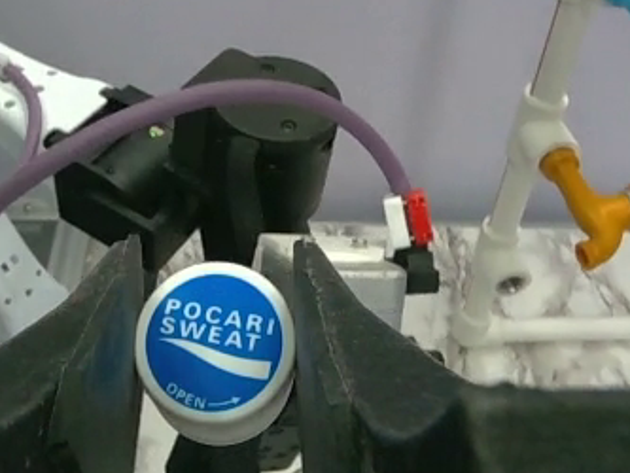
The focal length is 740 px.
[request] What is the distance between the camera and the surface at (x=424, y=159) (meters)? Return JSON.
[reply] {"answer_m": 0.894}
[request] How far does the surface at (x=80, y=182) lie from the point of view of this shot (meters)? Return JSON.
[reply] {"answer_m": 0.372}
[request] How far into the scene is the surface at (x=335, y=173), counting from the camera (meters)? Return JSON.
[reply] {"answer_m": 0.900}
